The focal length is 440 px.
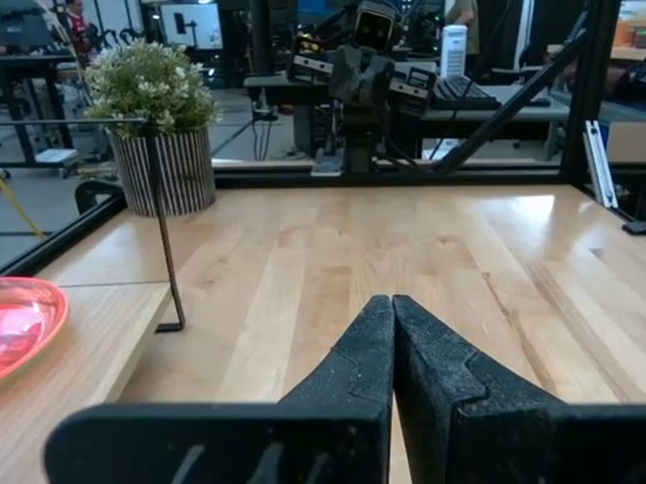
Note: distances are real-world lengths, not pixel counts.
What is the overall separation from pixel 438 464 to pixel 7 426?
0.835ft

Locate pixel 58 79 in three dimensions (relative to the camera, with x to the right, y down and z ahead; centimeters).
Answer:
(-218.6, -134.5, 374.8)

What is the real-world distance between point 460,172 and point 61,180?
3889 mm

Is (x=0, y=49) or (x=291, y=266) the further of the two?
(x=0, y=49)

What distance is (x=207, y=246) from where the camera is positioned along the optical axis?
544 mm

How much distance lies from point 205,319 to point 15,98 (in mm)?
4337

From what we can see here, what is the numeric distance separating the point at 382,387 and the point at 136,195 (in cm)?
64.0

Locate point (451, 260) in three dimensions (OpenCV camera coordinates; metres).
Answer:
(0.144, 0.020, 0.480)

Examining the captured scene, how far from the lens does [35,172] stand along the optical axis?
398.9 centimetres

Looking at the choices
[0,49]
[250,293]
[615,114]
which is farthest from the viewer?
[0,49]

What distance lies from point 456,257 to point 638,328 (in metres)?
0.188

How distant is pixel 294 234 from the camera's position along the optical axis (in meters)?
0.563

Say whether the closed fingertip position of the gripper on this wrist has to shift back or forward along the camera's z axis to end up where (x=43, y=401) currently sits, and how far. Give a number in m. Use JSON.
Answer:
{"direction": "forward", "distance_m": 0.141}

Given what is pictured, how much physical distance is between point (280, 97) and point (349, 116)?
0.433 meters

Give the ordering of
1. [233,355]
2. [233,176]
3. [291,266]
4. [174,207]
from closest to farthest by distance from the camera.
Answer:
[233,355]
[291,266]
[174,207]
[233,176]

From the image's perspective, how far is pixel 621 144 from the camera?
183.1cm

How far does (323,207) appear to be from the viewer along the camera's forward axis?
64.7cm

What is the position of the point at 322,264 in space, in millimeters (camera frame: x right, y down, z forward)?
(0, 25, 485)

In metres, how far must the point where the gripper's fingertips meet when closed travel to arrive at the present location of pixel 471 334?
0.278

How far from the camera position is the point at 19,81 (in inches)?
146.23

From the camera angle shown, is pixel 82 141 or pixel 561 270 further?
pixel 82 141

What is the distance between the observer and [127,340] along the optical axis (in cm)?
29.9

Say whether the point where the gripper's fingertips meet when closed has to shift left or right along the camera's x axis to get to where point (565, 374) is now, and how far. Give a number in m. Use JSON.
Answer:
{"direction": "right", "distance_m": 0.161}

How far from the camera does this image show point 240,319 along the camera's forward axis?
1.300 ft

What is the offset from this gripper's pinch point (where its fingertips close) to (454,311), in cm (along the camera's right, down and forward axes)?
(10.2, 4.3, 28.0)

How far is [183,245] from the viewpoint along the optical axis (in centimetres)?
54.7

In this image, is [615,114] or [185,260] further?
[615,114]
